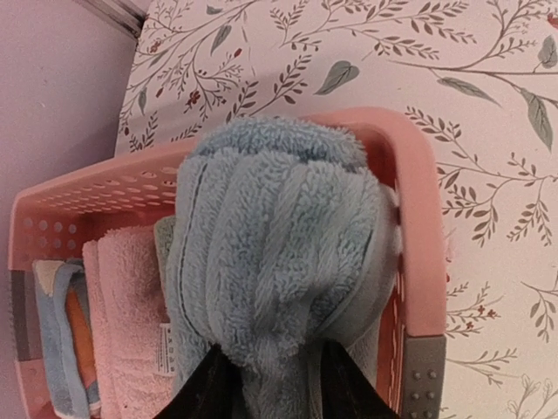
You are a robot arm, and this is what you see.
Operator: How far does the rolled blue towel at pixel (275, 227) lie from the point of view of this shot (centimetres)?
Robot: 7.5 cm
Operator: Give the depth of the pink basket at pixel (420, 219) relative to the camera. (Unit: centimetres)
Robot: 7.0 cm
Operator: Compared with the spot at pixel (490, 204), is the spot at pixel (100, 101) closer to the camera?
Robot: no
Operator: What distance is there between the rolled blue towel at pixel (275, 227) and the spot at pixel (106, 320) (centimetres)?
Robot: 15.0 cm
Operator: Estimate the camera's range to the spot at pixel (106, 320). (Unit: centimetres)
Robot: 15.7 cm
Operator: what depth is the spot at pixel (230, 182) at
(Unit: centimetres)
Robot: 8.0 cm
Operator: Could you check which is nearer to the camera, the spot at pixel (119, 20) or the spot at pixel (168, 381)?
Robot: the spot at pixel (168, 381)
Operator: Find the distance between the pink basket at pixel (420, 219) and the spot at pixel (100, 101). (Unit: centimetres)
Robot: 37.0 cm
